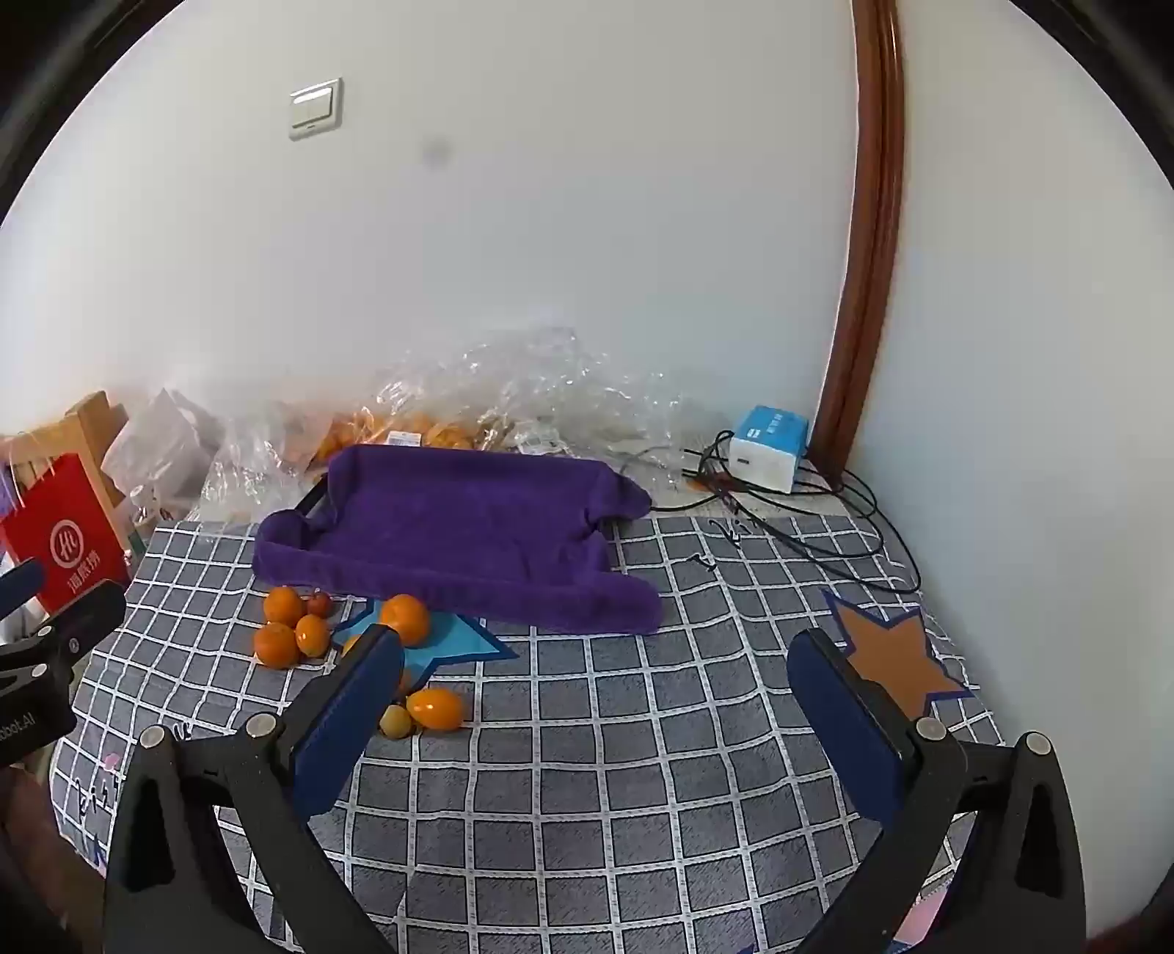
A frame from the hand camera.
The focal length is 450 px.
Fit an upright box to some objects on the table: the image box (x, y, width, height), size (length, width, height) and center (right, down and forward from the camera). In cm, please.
orange fruit: [406, 688, 58, 43]; [4.0, 2.2, 2.5]; [-10.5, 16.1, 26.9] cm
orange fruit: [253, 622, 46, 47]; [4.3, 2.7, 2.7]; [-25.9, 13.9, 29.1] cm
orange fruit: [295, 614, 35, 44]; [3.0, 2.7, 2.4]; [-22.7, 13.1, 30.8] cm

